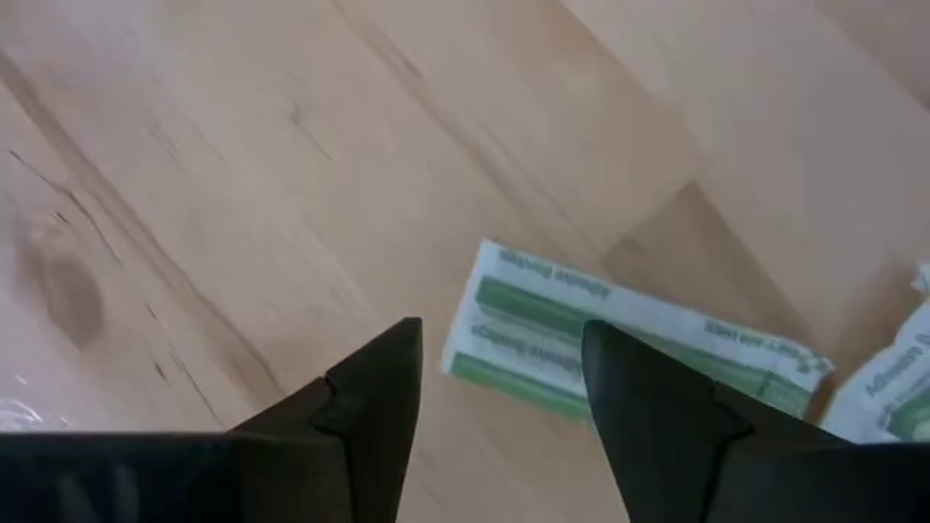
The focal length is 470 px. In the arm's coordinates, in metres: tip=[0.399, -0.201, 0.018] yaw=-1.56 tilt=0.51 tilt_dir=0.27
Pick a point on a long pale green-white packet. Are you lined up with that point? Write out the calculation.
Long pale green-white packet: pixel (531, 299)
Going straight down, the gripper lands at: (513, 346)
Error right in the image ≈ 0.004 m
Error up in the image ≈ 0.012 m
Image right, in the arm's axes = (cos(yaw), sin(yaw)) = (cos(-1.56), sin(-1.56)) = (0.011, -1.000)
Image up, in the arm's axes = (-sin(yaw), cos(yaw)) = (1.000, 0.011)
Move = error right · image right + error up · image up = 0.004 · (0.011, -1.000) + 0.012 · (1.000, 0.011) = (0.012, -0.004) m
Target = tip + move = (0.399, -0.201) + (0.012, -0.004) = (0.411, -0.205) m
Distance to move = √(0.012² + (-0.004)²) = 0.013 m
Lined up (within 0.02 m)? 0.013 < 0.02, so yes
